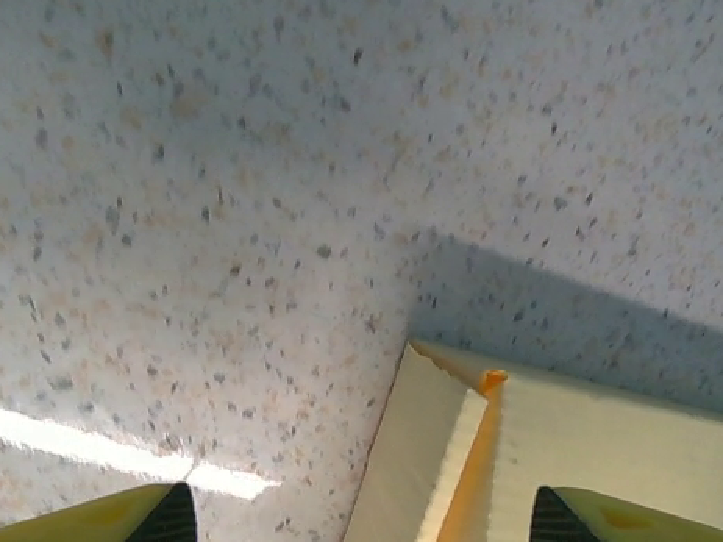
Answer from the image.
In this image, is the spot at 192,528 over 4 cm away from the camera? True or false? true
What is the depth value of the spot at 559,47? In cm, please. roughly 16.7 cm
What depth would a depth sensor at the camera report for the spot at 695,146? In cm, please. roughly 18.8 cm
